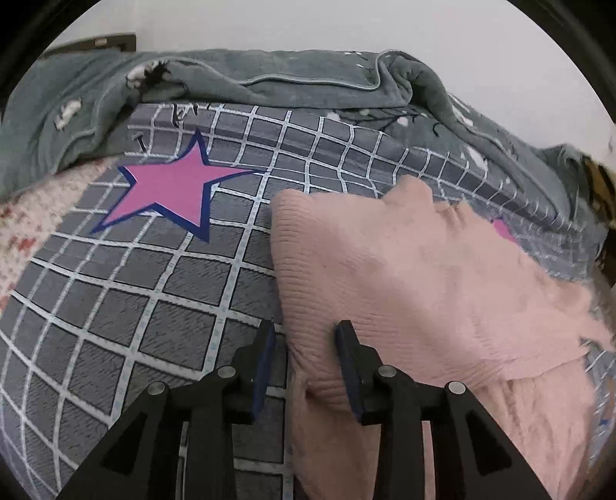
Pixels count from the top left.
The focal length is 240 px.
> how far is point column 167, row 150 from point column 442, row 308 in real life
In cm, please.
approx. 34.0 cm
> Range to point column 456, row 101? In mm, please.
approx. 358 mm
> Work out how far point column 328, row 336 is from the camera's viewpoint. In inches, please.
approx. 4.4 in
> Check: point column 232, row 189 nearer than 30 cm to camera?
yes
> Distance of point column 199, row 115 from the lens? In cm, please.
approx. 22.4 cm
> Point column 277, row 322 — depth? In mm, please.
approx. 127 mm
